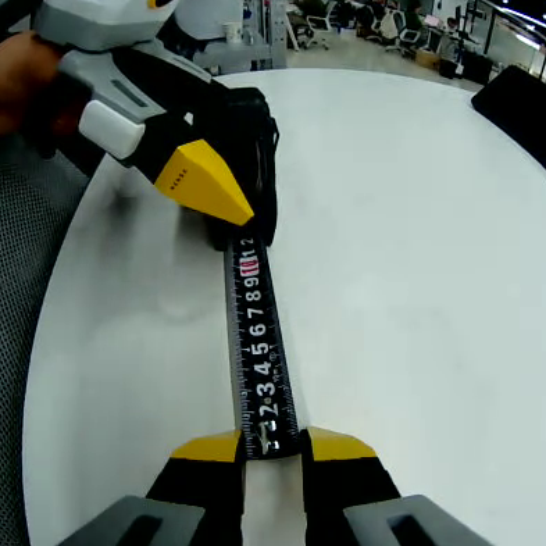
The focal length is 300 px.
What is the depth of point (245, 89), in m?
0.14
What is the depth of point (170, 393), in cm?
13.7
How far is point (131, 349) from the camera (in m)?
0.15
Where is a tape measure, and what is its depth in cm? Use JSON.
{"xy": [260, 378], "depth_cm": 12.6}
